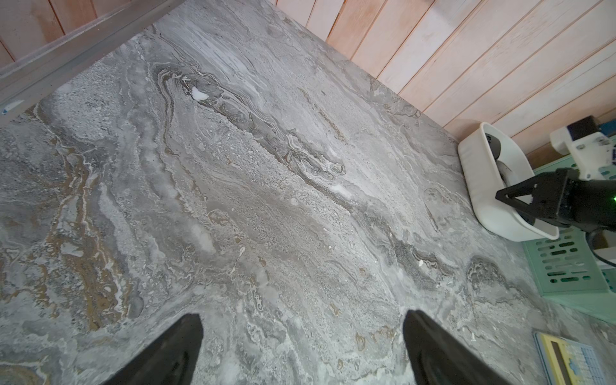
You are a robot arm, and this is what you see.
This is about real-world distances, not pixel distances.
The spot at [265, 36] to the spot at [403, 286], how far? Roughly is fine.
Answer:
About 433 mm.
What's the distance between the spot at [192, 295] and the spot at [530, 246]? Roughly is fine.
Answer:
About 629 mm.
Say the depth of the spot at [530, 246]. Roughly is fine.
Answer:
About 450 mm.
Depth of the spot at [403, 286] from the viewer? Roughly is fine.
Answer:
About 287 mm.
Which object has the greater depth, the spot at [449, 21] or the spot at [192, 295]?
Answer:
The spot at [449, 21].
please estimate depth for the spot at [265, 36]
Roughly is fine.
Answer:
About 378 mm.
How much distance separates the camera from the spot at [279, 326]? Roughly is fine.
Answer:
About 207 mm.
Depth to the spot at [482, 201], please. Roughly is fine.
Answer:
About 411 mm.
